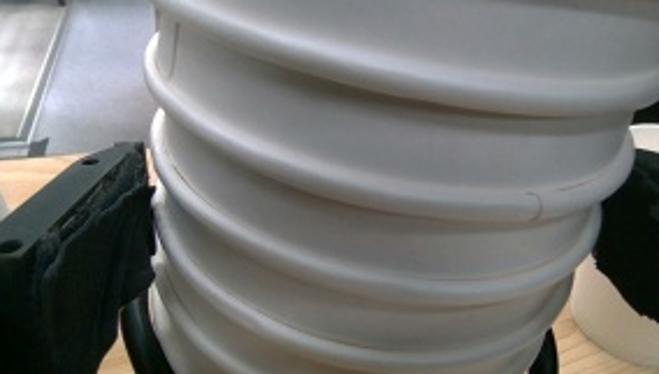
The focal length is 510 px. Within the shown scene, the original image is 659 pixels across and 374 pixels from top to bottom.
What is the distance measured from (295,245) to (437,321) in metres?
0.02

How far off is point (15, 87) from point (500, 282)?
2.23m

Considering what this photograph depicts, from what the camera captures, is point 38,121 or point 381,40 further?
point 38,121

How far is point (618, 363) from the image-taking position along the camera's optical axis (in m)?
0.28

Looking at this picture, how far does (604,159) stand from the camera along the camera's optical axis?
0.206ft

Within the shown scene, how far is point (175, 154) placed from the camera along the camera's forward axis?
7.0 centimetres

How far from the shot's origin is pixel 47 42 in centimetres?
229.3

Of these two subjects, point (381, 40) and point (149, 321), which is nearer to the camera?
point (381, 40)

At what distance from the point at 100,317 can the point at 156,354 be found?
0.02 metres

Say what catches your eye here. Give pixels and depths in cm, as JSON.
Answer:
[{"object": "ribbed rims", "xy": [388, 184], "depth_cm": 5.3}]

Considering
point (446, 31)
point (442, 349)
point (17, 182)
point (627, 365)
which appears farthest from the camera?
point (17, 182)

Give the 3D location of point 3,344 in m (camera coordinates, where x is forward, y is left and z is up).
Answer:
(0.063, 0.041, -0.020)

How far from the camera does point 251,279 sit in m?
0.07

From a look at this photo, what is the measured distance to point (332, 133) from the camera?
0.05 m

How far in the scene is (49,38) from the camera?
7.714 feet

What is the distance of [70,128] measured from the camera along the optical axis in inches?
66.24

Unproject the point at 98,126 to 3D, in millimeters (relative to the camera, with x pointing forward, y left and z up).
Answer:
(1724, 802, 210)
